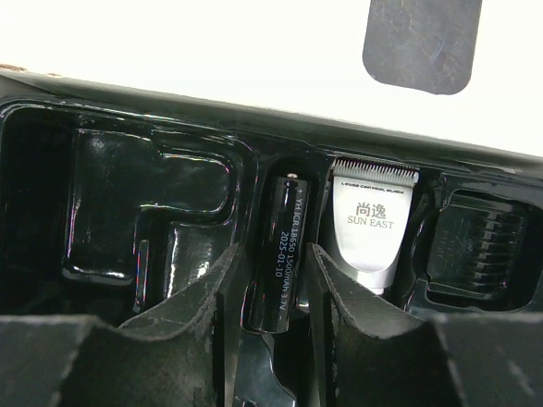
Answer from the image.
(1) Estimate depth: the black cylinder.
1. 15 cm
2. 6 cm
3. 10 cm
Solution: 1
